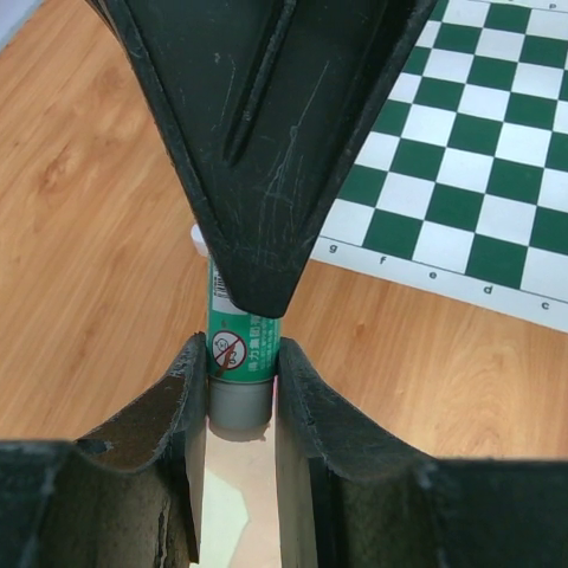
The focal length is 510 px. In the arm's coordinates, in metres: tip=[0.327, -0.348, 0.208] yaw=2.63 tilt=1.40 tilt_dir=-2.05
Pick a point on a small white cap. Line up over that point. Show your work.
Small white cap: pixel (241, 401)
Going straight down, the gripper lands at: (244, 348)
Gap right in the picture ~ 0.001 m
Gap up in the picture ~ -0.019 m
Picture right, in the arm's axes = (cos(yaw), sin(yaw)) = (cos(2.63), sin(2.63)) = (-0.872, 0.490)
Picture up, in the arm's axes = (-sin(yaw), cos(yaw)) = (-0.490, -0.872)
Move = gap right * picture right + gap up * picture up = 0.001 * (-0.872, 0.490) + (-0.019) * (-0.490, -0.872) = (0.008, 0.017) m
Target = tip + move = (0.327, -0.348) + (0.008, 0.017) = (0.335, -0.331) m
Length of the move = sqrt(0.008**2 + 0.017**2) = 0.019 m
Already lined up (within 0.02 m)? 0.019 < 0.02, so yes
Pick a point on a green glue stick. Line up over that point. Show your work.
Green glue stick: pixel (245, 336)
Going straight down, the gripper lands at: (244, 348)
Gap right in the picture ~ 0.003 m
Gap up in the picture ~ -0.006 m, after correcting for the viewing angle (in raw pixels, the point is above the landing spot)
Picture right, in the arm's axes = (cos(yaw), sin(yaw)) = (cos(2.63), sin(2.63)) = (-0.872, 0.490)
Picture up, in the arm's axes = (-sin(yaw), cos(yaw)) = (-0.490, -0.872)
Move = gap right * picture right + gap up * picture up = 0.003 * (-0.872, 0.490) + (-0.006) * (-0.490, -0.872) = (0.000, 0.007) m
Target = tip + move = (0.327, -0.348) + (0.000, 0.007) = (0.327, -0.341) m
Length of the move = sqrt(0.000**2 + 0.007**2) = 0.007 m
Already lined up (within 0.02 m)? 0.007 < 0.02, so yes
